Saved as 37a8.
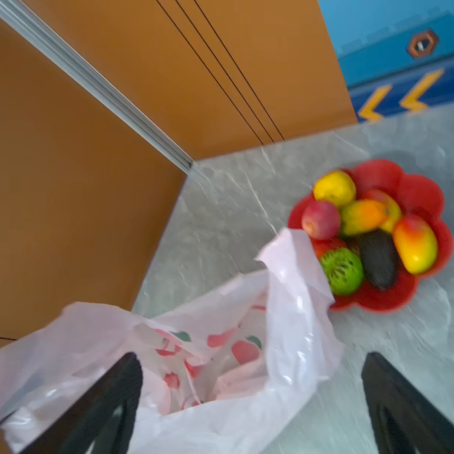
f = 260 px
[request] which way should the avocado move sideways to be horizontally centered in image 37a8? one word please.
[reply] Left
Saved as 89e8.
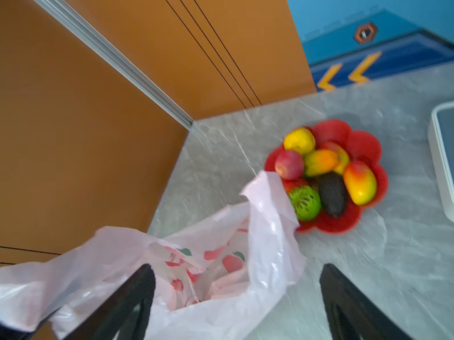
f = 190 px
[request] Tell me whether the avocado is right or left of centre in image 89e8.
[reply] Right
